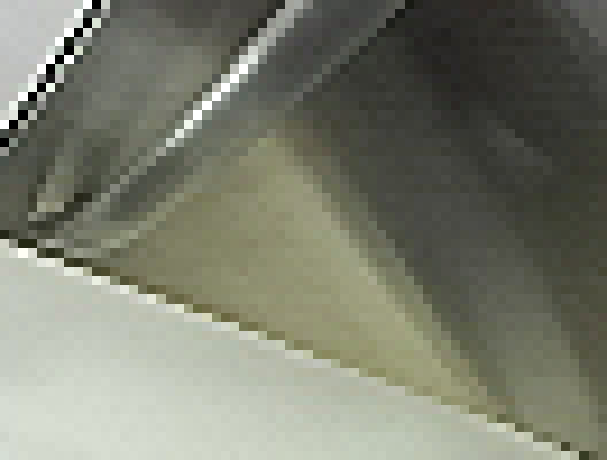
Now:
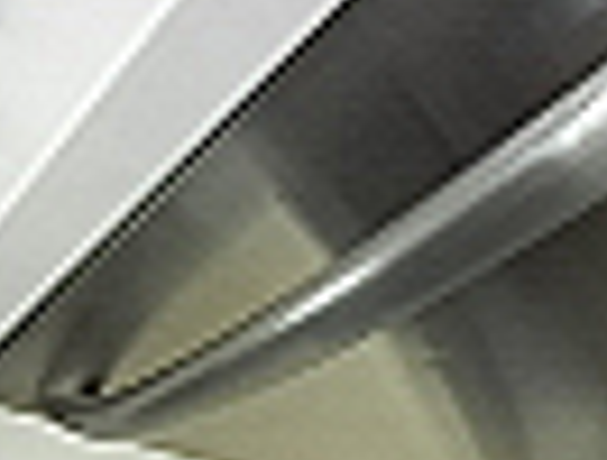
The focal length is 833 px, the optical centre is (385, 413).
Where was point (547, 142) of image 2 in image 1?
out of view
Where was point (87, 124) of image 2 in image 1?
out of view
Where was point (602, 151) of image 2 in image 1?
out of view
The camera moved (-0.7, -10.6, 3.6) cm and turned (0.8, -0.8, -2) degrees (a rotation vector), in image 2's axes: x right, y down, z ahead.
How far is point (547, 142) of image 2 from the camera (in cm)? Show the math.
Same point in image 1: out of view, so can't triangulate
Depth: about 22.4 cm
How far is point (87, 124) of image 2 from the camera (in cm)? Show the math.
Same point in image 1: out of view, so can't triangulate
Depth: about 28.4 cm
